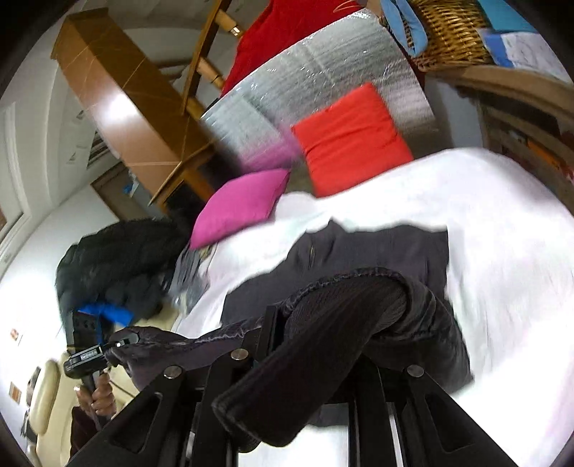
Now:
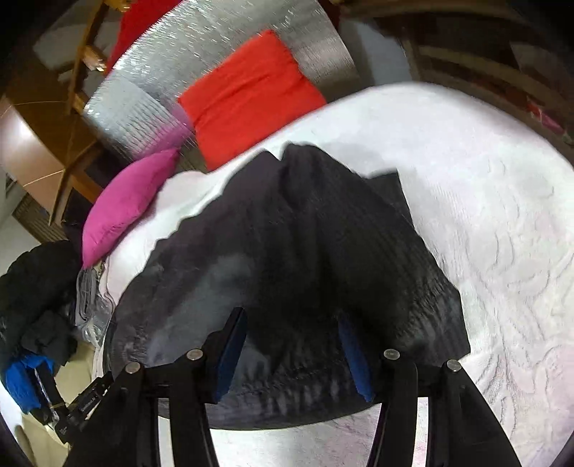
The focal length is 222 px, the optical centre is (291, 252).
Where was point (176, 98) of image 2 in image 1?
[290, 127]
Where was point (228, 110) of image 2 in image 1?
[334, 151]
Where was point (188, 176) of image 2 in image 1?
[303, 197]
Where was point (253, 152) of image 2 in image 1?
[355, 191]
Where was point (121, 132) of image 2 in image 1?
[235, 144]
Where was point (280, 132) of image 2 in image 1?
[377, 178]
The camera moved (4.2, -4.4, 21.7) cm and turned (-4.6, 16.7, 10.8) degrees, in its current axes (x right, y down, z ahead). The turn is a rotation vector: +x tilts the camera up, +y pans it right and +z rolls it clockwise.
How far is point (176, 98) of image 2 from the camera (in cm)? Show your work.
Match in image 1: (290, 127)
Lens distortion: too large to triangulate
Depth by eye: about 56.6 cm
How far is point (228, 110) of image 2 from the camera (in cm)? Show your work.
Match in image 1: (334, 151)
Lens distortion: too large to triangulate
Depth by eye: about 51.3 cm
